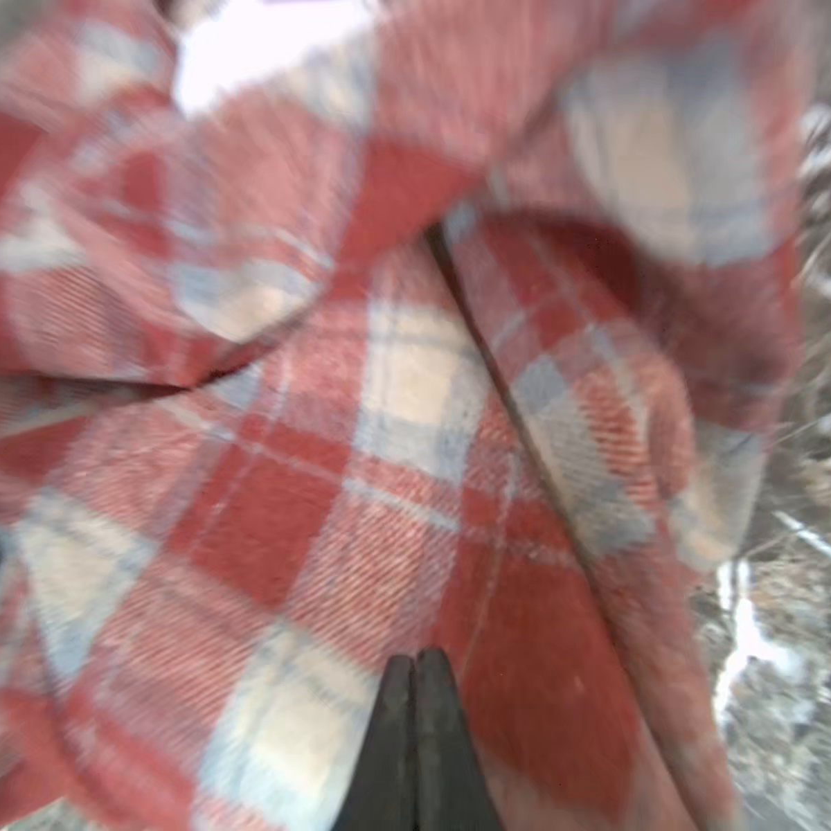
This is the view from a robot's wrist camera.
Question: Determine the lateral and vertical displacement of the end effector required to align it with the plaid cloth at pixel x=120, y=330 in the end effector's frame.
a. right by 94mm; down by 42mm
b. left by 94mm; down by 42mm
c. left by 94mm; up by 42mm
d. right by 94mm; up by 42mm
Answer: c

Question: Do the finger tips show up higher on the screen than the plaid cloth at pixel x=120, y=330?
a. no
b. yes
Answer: a

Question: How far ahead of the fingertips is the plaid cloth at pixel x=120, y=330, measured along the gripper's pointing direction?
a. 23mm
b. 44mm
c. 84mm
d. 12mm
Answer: c

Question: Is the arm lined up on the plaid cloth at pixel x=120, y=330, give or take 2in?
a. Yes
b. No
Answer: b

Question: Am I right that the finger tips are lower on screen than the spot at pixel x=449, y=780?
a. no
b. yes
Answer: a

